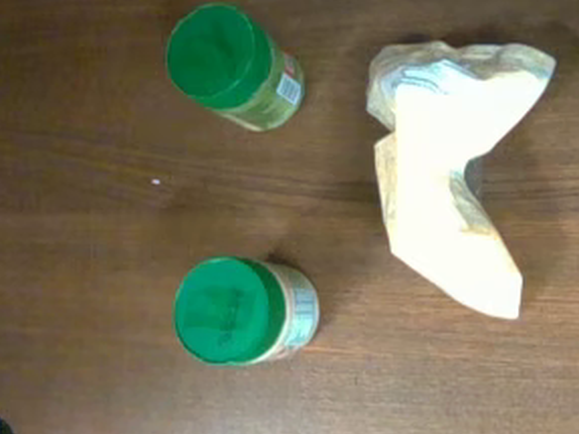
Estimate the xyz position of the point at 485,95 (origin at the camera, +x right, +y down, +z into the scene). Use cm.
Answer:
(12.1, -7.6, 39.4)

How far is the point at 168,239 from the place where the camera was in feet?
1.778

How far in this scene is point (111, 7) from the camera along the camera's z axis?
0.601 m

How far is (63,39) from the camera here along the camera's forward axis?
2.026 ft

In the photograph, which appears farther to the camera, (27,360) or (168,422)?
(27,360)

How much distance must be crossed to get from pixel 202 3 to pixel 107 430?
1.135 ft

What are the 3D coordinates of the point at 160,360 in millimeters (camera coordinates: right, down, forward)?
(-94, 109, 529)

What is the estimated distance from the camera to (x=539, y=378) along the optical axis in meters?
0.405

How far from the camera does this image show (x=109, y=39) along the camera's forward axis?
596 millimetres

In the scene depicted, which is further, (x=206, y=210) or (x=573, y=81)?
(x=206, y=210)

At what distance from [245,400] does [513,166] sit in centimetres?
25.7

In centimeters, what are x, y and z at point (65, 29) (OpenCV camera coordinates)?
(-18.8, -16.2, 61.8)

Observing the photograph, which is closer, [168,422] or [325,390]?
[325,390]

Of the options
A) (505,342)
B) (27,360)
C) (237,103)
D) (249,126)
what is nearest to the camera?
(505,342)

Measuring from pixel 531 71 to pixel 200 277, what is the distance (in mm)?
244

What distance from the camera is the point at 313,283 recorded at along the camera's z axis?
0.484m

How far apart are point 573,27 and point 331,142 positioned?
0.193 meters

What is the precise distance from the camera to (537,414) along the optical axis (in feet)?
1.321

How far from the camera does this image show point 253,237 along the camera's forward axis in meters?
0.510

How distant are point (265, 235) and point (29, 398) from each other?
0.238m

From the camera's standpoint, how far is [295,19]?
0.524m

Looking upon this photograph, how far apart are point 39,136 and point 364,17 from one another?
0.299 meters

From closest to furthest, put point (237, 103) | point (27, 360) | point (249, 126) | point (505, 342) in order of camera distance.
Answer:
point (505, 342)
point (237, 103)
point (249, 126)
point (27, 360)
